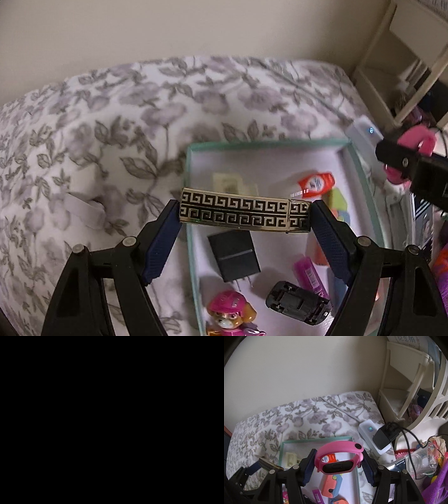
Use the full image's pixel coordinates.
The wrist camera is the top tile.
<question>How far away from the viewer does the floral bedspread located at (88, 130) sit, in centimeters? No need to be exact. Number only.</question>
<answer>24</answer>
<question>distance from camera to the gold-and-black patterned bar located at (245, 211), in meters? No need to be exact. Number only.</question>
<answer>0.11</answer>
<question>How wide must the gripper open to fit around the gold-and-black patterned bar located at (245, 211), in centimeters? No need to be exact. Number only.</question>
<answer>2</answer>
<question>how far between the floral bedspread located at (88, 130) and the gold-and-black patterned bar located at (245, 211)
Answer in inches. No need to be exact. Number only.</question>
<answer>12</answer>
